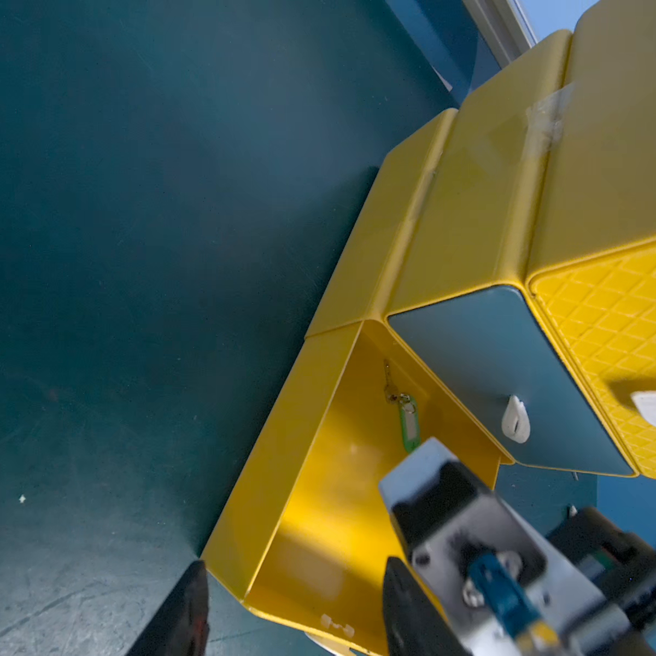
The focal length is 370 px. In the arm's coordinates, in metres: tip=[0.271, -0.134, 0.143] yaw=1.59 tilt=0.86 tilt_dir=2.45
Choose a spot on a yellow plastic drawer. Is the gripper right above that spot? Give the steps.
Yellow plastic drawer: at (301, 545)
Where the gripper would land: (153, 477)
Offset right in the picture ≈ 0.097 m
Offset up in the picture ≈ -0.051 m
Picture right, in the arm's axes = (cos(yaw), sin(yaw)) = (cos(1.59), sin(1.59)) = (-0.019, 1.000)
Picture up, in the arm's axes = (-sin(yaw), cos(yaw)) = (-1.000, -0.019)
Move = offset right · picture right + offset up · picture up = 0.097 · (-0.019, 1.000) + (-0.051) · (-1.000, -0.019) = (0.049, 0.098) m
New position = tip + move = (0.271, -0.134) + (0.049, 0.098) = (0.320, -0.036) m
Length of the move = √(0.049² + 0.098²) = 0.110 m
Lined up (within 0.02 m)? 0.110 ≥ 0.02, so no
